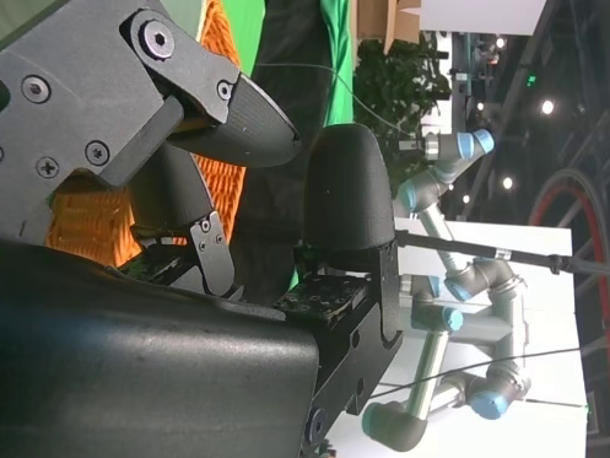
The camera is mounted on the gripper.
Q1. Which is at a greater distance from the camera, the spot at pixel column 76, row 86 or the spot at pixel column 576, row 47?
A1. spot at pixel column 576, row 47

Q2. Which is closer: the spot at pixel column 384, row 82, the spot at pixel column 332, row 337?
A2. spot at pixel column 332, row 337

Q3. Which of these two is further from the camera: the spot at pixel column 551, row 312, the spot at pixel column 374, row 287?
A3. spot at pixel column 551, row 312

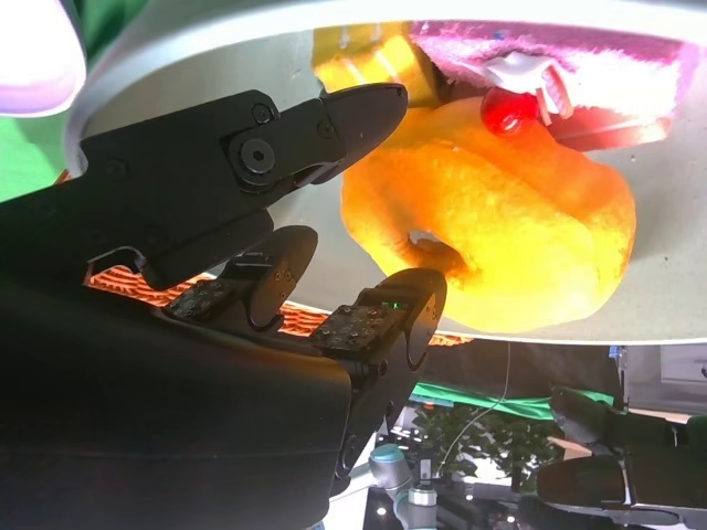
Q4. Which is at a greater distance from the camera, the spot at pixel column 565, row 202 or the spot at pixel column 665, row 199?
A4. spot at pixel column 665, row 199

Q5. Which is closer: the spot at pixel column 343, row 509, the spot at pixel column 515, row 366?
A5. spot at pixel column 515, row 366

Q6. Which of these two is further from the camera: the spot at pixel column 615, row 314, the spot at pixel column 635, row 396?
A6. spot at pixel column 635, row 396

